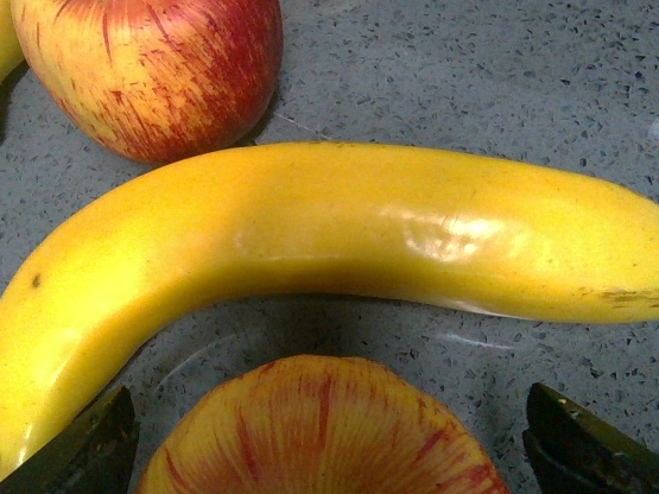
Aligning the claw with the long yellow banana seen at [315, 238] in the tool frame takes 2 millimetres left and 22 millimetres up.
Straight-line range from the fingertips to the apple seen at [327, 476]: 33 millimetres.
